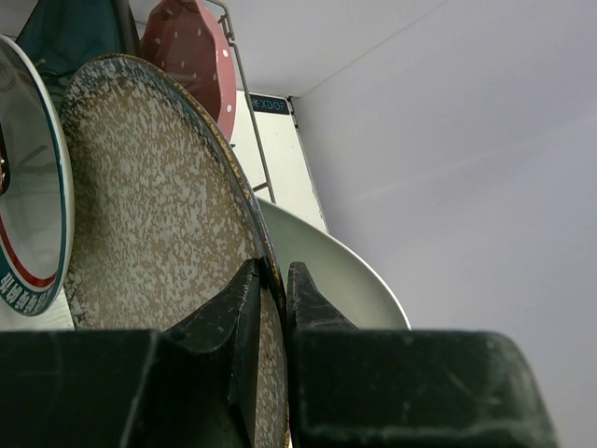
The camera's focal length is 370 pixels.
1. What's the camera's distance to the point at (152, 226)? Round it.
0.22 m
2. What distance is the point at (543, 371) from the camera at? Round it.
0.56 m
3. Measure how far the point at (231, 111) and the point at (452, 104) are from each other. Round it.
0.41 m
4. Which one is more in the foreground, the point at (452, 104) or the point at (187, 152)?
the point at (187, 152)
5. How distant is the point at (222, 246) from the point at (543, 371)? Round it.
0.61 m
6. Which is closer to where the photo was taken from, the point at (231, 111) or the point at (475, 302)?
the point at (231, 111)
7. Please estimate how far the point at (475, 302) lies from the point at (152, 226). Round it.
0.57 m
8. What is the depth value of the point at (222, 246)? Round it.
0.18 m
